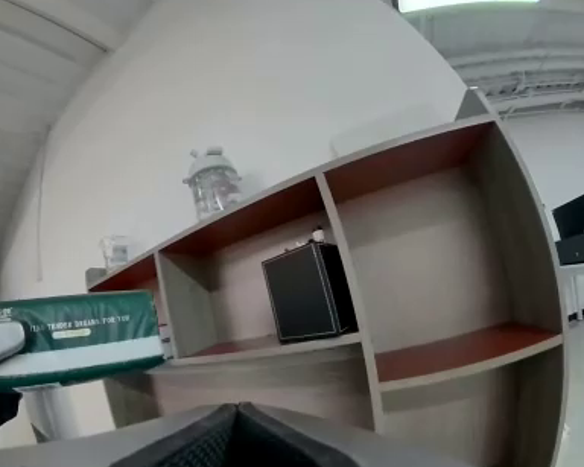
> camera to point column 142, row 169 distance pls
25.1 inches
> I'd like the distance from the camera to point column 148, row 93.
28.5 inches
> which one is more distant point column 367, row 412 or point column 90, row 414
point column 90, row 414
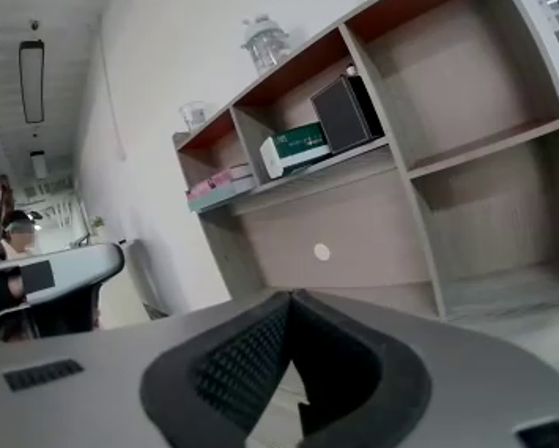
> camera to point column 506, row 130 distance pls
11.6 inches
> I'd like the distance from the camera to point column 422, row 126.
15.3 inches
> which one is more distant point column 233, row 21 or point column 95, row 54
point column 95, row 54
